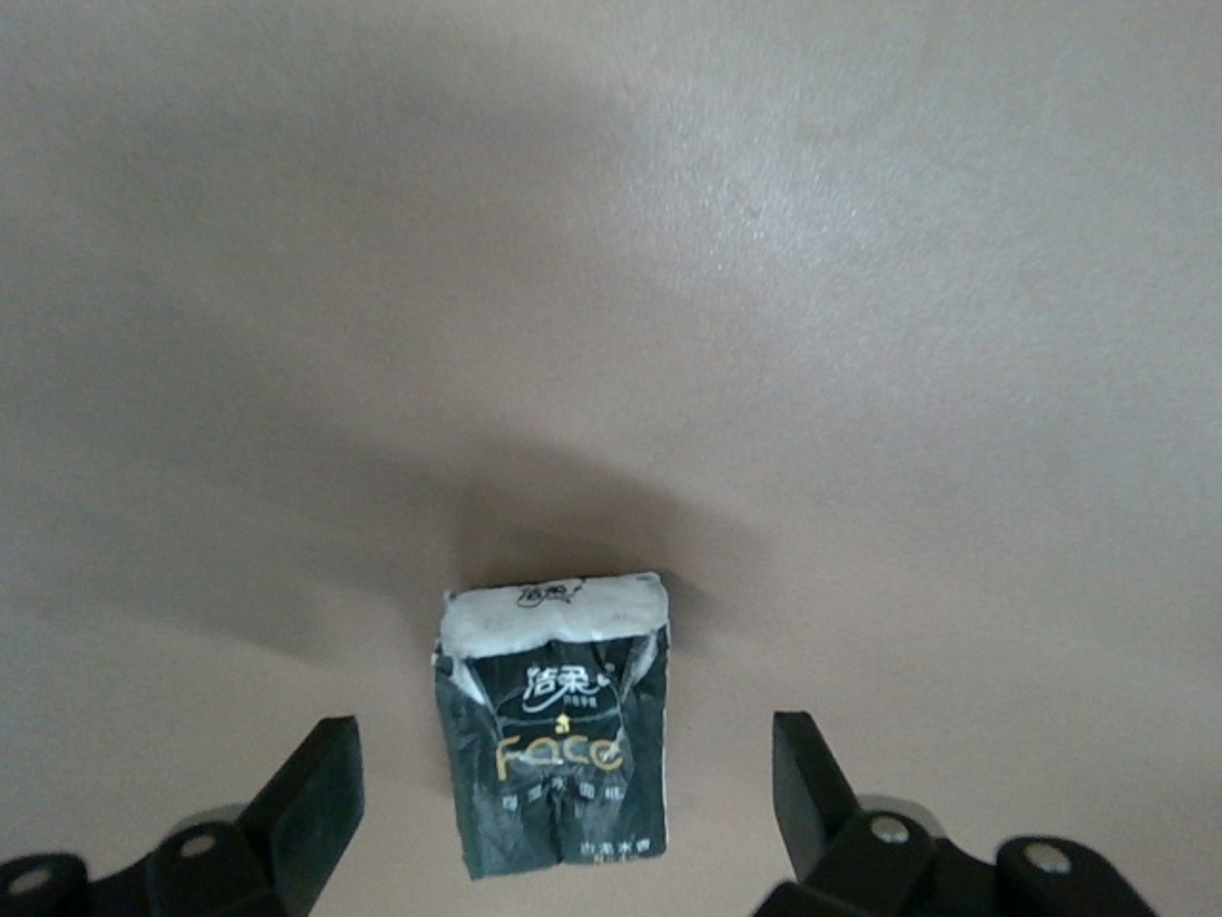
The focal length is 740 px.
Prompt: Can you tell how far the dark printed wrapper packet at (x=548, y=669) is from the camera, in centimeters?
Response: It's 16.1 cm away.

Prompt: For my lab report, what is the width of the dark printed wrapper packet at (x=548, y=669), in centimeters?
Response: Close to 4.9 cm.

